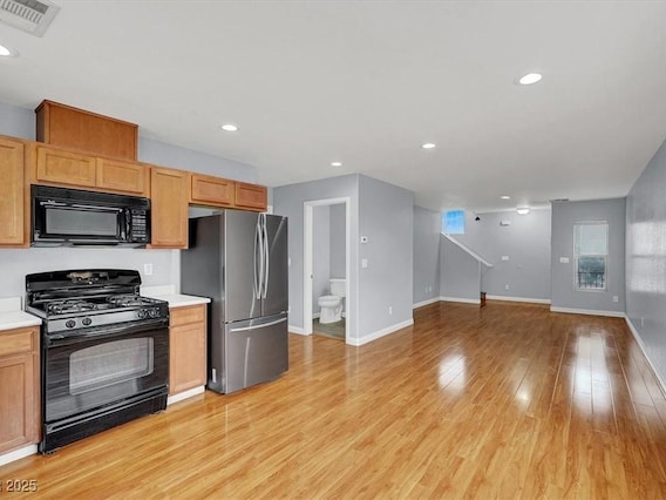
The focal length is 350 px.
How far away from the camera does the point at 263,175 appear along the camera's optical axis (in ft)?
17.0

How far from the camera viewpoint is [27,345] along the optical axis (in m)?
2.40

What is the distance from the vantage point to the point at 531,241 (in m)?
9.04

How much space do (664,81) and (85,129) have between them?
4.30m

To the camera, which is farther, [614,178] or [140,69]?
[614,178]

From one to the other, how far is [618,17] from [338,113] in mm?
1843

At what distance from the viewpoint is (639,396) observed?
326cm

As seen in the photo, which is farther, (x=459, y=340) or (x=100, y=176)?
(x=459, y=340)

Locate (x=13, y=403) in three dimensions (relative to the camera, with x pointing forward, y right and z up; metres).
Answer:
(2.35, -2.07, -0.99)

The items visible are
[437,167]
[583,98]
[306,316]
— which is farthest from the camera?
[306,316]

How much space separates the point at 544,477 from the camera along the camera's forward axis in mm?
2103

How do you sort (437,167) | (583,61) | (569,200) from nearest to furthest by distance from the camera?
1. (583,61)
2. (437,167)
3. (569,200)

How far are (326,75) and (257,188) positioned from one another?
2.09m

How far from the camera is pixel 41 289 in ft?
9.31

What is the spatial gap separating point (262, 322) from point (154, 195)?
1599 mm

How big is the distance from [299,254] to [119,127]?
3173mm

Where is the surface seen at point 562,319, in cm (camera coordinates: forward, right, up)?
(689, 465, -141)

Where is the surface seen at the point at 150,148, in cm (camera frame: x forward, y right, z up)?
(365, -186, 104)

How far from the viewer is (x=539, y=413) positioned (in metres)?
2.92

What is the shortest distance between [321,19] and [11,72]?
2114mm

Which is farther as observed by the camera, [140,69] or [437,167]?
[437,167]

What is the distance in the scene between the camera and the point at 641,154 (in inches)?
155

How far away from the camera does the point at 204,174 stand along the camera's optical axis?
392 cm
